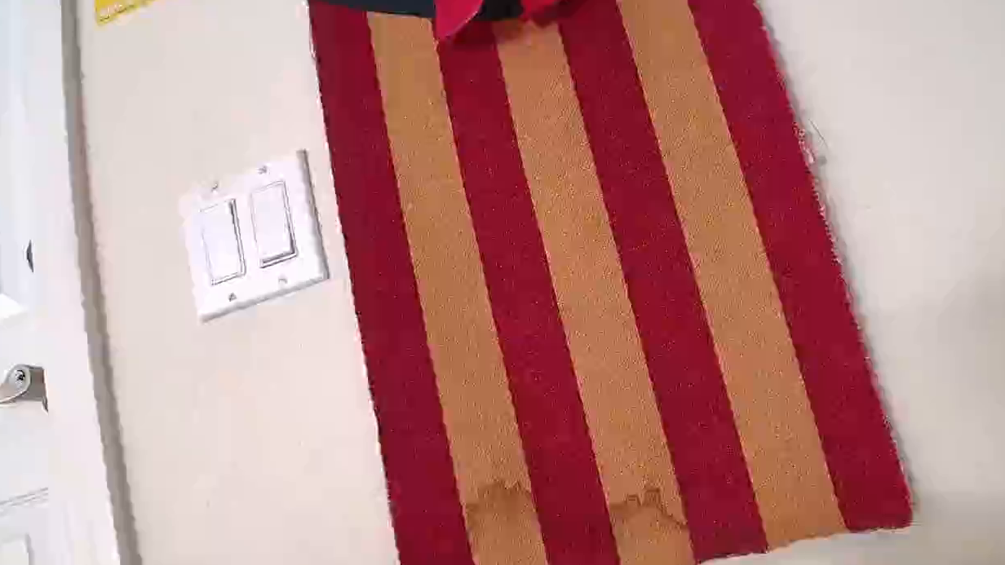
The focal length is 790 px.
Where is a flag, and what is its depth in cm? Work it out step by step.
Position in the image: (624, 387)
Endpoints: (345, 243), (792, 106)
Size in the image = √((792 − 345)² + (243 − 106)²) = 468 px
Real size ≈ 34.2 cm
Depth = focal length × real size ÷ size in the image = 790 × 34.2 ÷ 468 = 57.7 cm
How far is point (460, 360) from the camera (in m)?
0.572
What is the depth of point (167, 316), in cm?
63.7
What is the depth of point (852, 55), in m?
0.554
